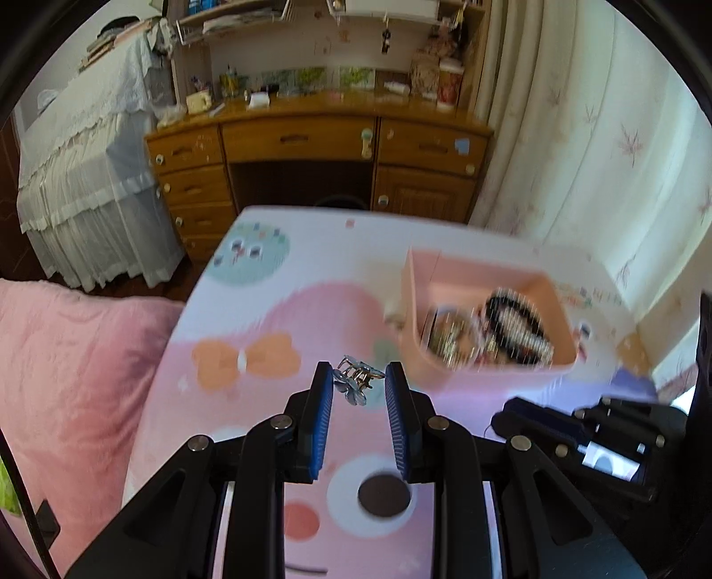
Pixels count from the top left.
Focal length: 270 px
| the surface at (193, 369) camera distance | 228 millimeters |
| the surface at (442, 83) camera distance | 677 millimeters |
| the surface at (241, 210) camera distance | 944 millimeters |
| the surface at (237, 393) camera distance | 218 millimeters |
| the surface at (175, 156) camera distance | 718 millimeters |
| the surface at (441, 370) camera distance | 195 millimeters |
